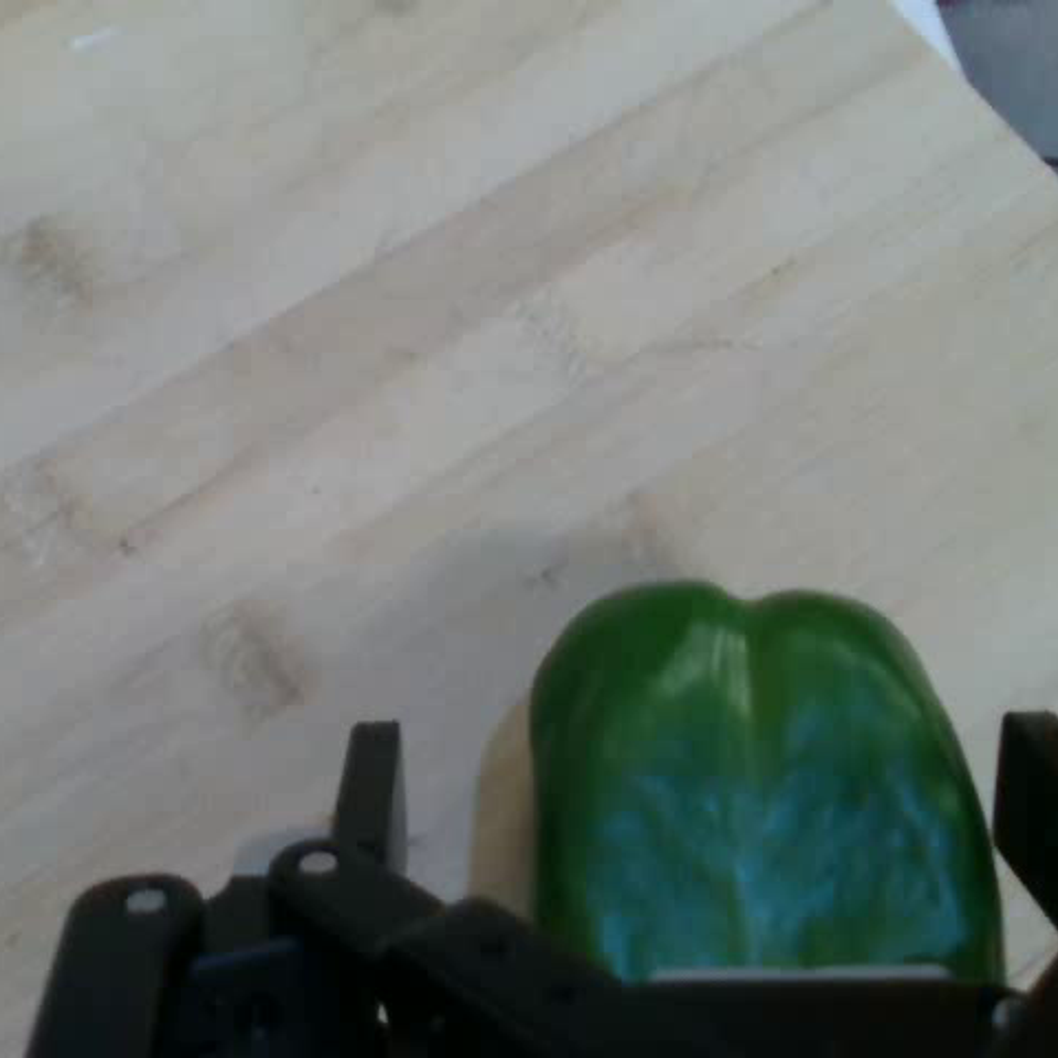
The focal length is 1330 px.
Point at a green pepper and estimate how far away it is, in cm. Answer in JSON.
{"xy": [757, 794], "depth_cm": 18.4}
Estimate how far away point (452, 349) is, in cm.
27.3
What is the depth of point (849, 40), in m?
0.300
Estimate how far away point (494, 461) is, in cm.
26.5
